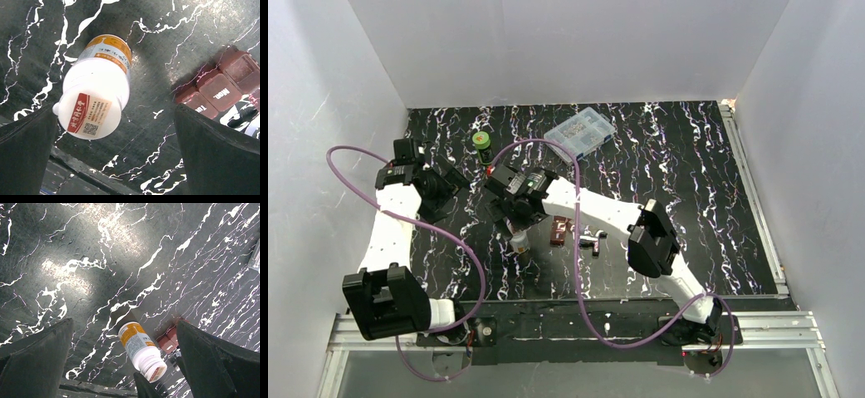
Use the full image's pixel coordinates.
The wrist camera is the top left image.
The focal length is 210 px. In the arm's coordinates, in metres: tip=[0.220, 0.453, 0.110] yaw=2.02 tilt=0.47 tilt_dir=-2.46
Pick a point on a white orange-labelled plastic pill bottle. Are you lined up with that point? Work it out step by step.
White orange-labelled plastic pill bottle: at (93, 93)
Where the gripper would land: (114, 107)
Offset right in the image ≈ -0.010 m
Offset up in the image ≈ 0.020 m
Image right, in the arm's axes = (cos(yaw), sin(yaw)) = (cos(2.02), sin(2.02)) = (-0.434, 0.901)
Image up, in the arm's axes = (-sin(yaw), cos(yaw)) = (-0.901, -0.434)
Move = offset right × image right + offset up × image up = -0.010 × (-0.434, 0.901) + 0.020 × (-0.901, -0.434) = (-0.014, -0.018) m
Target = tip + move = (0.220, 0.453) + (-0.014, -0.018) = (0.206, 0.435) m
Length of the move = √((-0.014)² + (-0.018)²) = 0.023 m
Lined up (within 0.02 m)? 0.023 ≥ 0.02, so no
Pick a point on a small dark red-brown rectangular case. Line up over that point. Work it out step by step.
Small dark red-brown rectangular case: at (222, 86)
Where the gripper would land: (114, 107)
Offset right in the image ≈ 0.098 m
Offset up in the image ≈ -0.011 m, ignoring height (the point only appears above the landing spot because of the viewpoint)
Image right, in the arm's axes = (cos(yaw), sin(yaw)) = (cos(2.02), sin(2.02)) = (-0.434, 0.901)
Image up, in the arm's axes = (-sin(yaw), cos(yaw)) = (-0.901, -0.434)
Move = offset right × image right + offset up × image up = 0.098 × (-0.434, 0.901) + (-0.011) × (-0.901, -0.434) = (-0.033, 0.093) m
Target = tip + move = (0.220, 0.453) + (-0.033, 0.093) = (0.187, 0.546) m
Length of the move = √((-0.033)² + 0.093²) = 0.099 m
Lined up before moving (within 0.02 m)? 0.099 ≥ 0.02, so no
